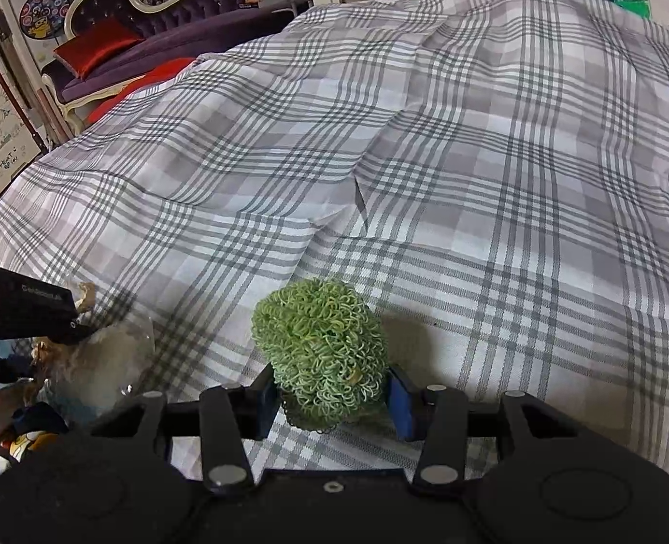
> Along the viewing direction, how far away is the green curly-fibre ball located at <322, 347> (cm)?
approximately 11.1 cm
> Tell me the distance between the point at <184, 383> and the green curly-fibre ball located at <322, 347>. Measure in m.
approximately 0.122 m
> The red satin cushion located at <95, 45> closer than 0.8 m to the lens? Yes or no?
no
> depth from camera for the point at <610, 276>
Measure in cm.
approximately 17.6 cm
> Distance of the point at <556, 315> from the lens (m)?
approximately 0.166 m
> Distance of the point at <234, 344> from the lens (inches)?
approximately 7.8 in
